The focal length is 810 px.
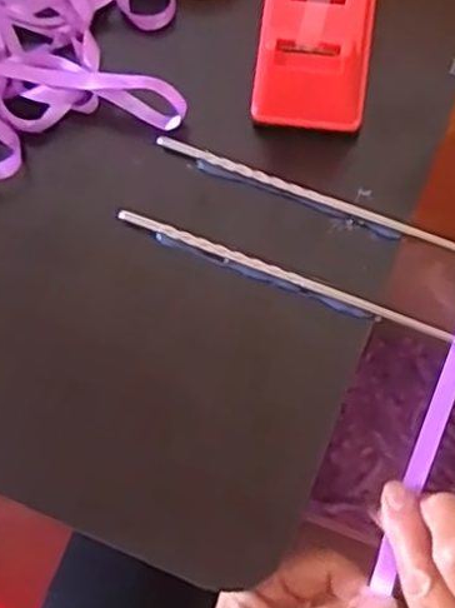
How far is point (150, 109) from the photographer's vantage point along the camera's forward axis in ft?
1.479

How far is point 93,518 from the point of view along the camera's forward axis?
0.408 m

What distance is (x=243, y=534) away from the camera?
1.285ft

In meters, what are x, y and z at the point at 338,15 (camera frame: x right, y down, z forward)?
(0.056, -0.147, 0.400)

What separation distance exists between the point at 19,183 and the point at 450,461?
0.795 m

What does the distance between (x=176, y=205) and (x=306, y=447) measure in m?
0.146

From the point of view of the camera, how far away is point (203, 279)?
422mm

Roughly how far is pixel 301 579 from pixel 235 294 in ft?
0.463

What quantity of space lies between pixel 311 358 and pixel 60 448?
0.137 m

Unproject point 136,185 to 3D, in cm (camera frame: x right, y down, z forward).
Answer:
(-5.0, -6.6, 44.7)

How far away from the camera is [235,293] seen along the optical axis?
41.6cm

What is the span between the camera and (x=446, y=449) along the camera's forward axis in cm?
108.1

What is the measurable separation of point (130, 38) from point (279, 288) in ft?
0.640

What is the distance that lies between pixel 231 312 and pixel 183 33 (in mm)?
192

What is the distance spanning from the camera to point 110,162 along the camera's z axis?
457 millimetres

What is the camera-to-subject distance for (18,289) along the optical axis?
44.5 cm

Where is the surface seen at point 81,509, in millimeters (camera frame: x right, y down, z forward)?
(-72, 102, 413)

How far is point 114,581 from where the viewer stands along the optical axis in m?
0.615
